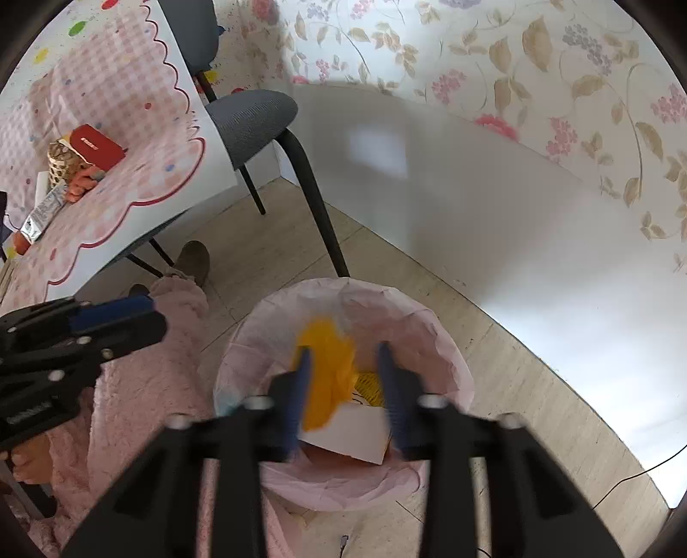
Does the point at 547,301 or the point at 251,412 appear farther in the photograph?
the point at 547,301

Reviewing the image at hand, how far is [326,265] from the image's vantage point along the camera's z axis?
712 mm

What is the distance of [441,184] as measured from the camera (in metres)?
0.46

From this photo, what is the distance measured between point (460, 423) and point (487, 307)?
0.59 metres

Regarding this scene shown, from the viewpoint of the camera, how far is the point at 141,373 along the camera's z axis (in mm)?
212

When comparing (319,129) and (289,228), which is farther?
(289,228)

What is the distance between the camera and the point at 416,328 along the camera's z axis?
30.7 centimetres

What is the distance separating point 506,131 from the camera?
281mm

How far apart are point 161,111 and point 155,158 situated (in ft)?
0.95

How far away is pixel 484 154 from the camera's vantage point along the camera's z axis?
0.34 metres

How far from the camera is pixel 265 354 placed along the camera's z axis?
324 millimetres

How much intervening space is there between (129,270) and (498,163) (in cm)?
111.4

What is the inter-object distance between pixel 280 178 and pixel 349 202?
1.355 ft

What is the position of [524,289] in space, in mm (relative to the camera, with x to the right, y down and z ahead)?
(364, 0, 442)

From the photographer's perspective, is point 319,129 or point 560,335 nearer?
point 560,335

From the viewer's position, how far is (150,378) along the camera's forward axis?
8.39 inches

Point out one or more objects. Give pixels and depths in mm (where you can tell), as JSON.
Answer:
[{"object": "pink checked cloth", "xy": [129, 128]}, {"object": "red box", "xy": [96, 146]}, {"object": "pink-lined trash bin", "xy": [446, 343], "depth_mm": 272}, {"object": "yellow paper cup liner", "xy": [326, 369], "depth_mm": 151}, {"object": "white box", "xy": [352, 433], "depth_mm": 335}, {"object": "grey chair", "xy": [253, 116], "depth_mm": 227}]

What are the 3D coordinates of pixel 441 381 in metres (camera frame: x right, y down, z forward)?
(0.113, 0.106, 0.277)
